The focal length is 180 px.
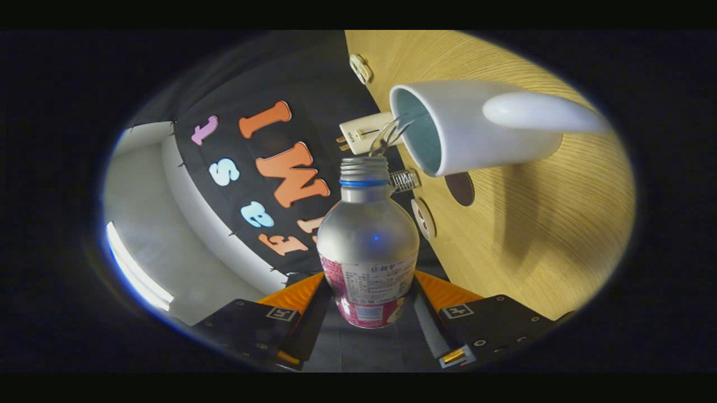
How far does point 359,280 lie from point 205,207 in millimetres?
1680

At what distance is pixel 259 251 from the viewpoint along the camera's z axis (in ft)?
4.215

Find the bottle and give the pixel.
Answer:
(369, 246)

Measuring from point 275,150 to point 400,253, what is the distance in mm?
942

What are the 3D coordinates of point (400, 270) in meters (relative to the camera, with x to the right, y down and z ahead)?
(0.022, 0.041, 0.101)

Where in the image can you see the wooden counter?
(538, 234)

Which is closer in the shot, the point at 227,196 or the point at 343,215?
the point at 343,215

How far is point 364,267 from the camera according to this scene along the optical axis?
9.4 cm

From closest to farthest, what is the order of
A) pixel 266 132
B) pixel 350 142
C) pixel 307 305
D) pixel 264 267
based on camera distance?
1. pixel 307 305
2. pixel 350 142
3. pixel 266 132
4. pixel 264 267

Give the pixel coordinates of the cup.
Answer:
[471,126]

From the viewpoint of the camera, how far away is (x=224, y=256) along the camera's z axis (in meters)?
1.492

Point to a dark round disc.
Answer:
[460, 188]

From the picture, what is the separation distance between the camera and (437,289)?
0.341ft

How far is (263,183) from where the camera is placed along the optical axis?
3.061 feet

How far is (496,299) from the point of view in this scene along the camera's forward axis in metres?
0.069

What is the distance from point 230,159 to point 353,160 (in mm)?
1070

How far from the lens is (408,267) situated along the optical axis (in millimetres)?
106

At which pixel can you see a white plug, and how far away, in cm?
(364, 134), 47.5 cm

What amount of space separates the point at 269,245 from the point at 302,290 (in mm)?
1354

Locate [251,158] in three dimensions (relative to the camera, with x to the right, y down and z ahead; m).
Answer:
(-0.607, -0.314, 0.829)

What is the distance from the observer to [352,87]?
0.665m

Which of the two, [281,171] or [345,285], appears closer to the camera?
[345,285]
